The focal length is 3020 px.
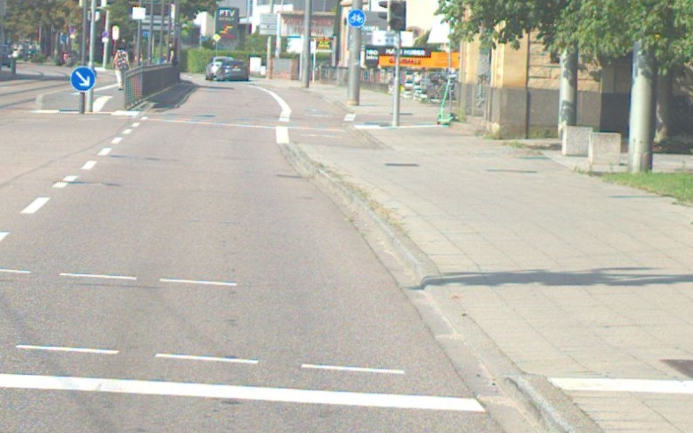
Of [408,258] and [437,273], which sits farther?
[408,258]

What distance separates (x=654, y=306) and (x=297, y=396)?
19.8 feet

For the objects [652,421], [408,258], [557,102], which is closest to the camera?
[652,421]

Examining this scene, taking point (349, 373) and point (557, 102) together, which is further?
point (557, 102)

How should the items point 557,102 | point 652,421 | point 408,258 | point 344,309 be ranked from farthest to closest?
point 557,102 → point 408,258 → point 344,309 → point 652,421

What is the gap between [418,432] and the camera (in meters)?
12.6

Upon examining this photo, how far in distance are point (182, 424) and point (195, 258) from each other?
9739 mm

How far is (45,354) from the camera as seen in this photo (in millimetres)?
14752

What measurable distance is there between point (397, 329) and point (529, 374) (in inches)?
92.6

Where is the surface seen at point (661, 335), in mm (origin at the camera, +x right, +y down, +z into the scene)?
(1776, 664, 17120)

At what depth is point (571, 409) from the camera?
41.4ft

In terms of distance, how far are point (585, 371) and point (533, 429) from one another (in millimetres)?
2247

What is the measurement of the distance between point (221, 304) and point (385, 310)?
1.05 meters

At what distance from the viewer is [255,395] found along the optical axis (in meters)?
13.5

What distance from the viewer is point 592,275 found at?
68.8 feet

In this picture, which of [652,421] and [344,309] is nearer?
[652,421]

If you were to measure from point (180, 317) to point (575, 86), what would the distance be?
148ft

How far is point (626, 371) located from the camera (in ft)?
48.5

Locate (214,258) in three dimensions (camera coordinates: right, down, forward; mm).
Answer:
(-974, 309, 22330)

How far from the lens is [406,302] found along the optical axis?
757 inches

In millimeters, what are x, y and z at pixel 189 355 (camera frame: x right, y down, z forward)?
(-785, 690, 15115)

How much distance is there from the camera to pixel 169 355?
15161 millimetres

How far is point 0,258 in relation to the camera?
20756mm
